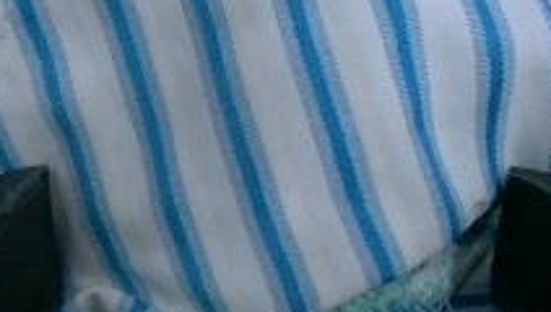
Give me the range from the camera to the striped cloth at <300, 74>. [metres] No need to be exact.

0.09

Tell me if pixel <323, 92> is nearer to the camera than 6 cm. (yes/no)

no

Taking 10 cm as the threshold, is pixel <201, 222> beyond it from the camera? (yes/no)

no

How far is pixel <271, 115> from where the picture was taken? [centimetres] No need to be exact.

9

